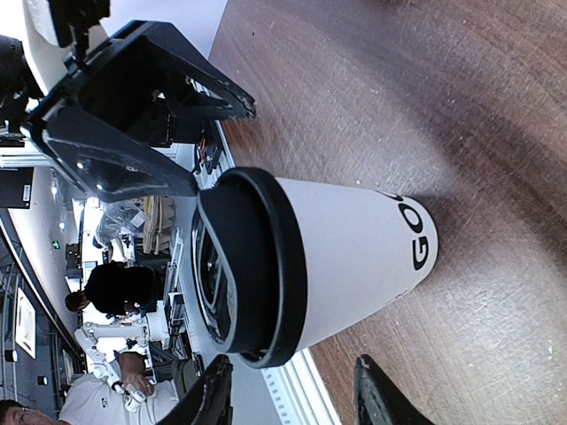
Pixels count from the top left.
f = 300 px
[request] Is the round black plastic dome lid at (286, 234) within a radius of 10 cm around the gripper fingertips? Answer in JSON.
[reply] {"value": true}
